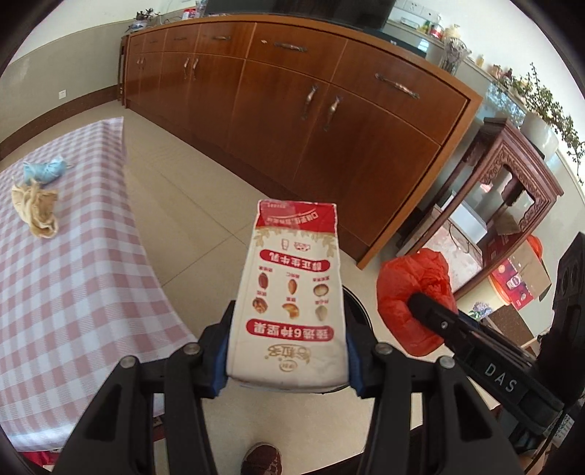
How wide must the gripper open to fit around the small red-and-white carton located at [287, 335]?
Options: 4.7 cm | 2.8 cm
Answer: 4.7 cm
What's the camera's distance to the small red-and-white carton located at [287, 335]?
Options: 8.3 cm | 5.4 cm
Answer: 8.3 cm
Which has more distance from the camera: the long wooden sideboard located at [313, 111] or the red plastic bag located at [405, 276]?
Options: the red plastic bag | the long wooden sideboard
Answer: the long wooden sideboard
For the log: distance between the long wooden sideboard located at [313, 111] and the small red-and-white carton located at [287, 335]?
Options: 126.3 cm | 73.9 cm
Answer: 73.9 cm
